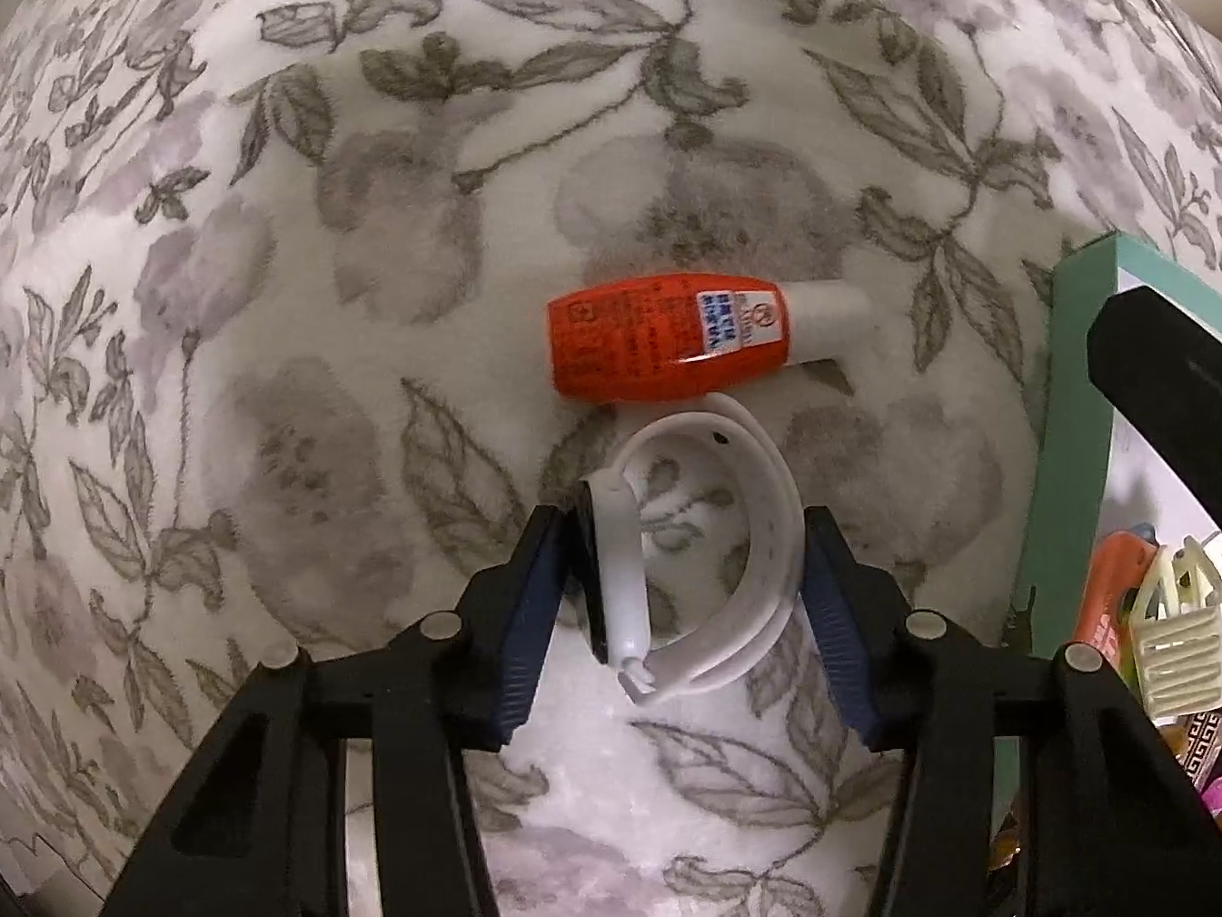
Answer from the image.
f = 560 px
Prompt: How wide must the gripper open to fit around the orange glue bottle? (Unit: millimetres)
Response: 21 mm

